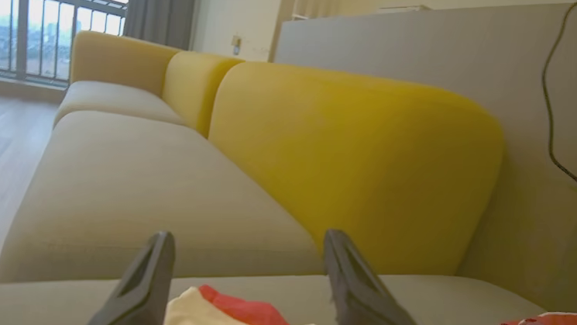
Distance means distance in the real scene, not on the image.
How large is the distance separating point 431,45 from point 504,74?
0.738 feet

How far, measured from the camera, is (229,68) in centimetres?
153.5

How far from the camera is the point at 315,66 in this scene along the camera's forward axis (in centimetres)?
145.1

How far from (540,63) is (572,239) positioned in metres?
0.320

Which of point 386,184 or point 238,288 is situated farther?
point 386,184

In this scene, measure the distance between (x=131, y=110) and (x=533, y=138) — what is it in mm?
1333

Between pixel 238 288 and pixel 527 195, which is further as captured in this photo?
pixel 527 195

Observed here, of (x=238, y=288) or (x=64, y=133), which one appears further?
(x=64, y=133)

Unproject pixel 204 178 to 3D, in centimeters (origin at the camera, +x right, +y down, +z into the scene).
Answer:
(-20.5, 3.9, 91.4)

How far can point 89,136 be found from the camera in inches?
39.58

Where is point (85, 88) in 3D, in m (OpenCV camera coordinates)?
(-0.999, -0.371, 1.791)

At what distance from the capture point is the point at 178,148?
112.4cm

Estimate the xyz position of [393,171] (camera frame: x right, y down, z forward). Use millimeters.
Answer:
(184, 15, 705)

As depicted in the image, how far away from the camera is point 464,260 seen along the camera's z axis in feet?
2.673

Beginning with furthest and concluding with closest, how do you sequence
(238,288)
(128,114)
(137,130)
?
(128,114)
(137,130)
(238,288)

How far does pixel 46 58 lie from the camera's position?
103.27 inches

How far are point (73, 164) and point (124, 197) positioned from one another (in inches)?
7.56

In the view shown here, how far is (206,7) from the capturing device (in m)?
2.598

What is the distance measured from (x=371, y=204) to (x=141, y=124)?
3.000ft

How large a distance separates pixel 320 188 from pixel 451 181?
9.72 inches

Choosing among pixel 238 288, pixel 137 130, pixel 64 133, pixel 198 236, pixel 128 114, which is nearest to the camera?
pixel 238 288

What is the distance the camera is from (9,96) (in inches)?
97.85

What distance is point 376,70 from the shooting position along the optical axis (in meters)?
1.161
